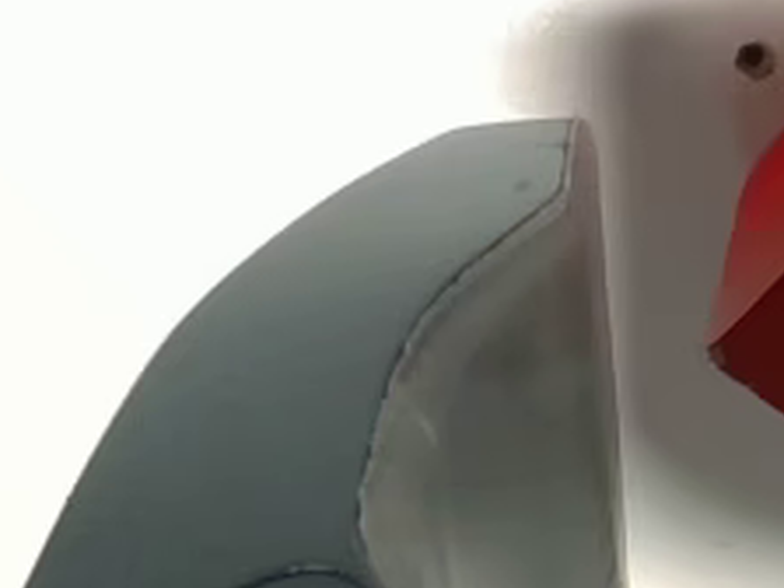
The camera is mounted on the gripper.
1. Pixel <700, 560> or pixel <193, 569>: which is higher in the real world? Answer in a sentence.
It's pixel <193, 569>.
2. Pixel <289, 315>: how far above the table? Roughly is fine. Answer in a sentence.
Its height is 7 cm.
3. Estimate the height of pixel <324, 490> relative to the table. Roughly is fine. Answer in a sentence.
Its height is 9 cm.
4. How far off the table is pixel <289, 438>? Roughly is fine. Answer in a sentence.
It's 8 cm up.
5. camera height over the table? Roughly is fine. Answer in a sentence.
It's 15 cm up.
